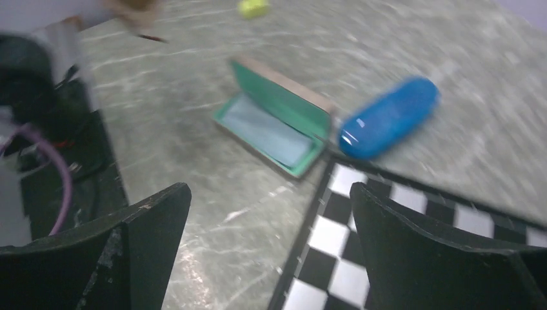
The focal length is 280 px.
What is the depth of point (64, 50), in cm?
52.8
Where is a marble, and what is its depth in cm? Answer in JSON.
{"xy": [346, 45], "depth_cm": 48.2}
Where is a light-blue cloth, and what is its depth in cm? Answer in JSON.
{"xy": [274, 138], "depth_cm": 39.5}
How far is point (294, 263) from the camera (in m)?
0.299
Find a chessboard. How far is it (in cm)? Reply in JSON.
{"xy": [324, 280], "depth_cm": 28.9}
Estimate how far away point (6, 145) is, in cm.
42.6
